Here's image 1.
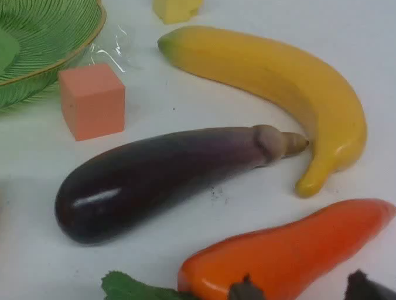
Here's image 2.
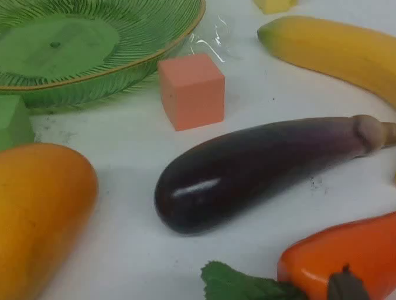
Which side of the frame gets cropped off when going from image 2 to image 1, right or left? Left
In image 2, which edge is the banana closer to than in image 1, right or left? Right
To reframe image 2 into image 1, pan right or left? Right
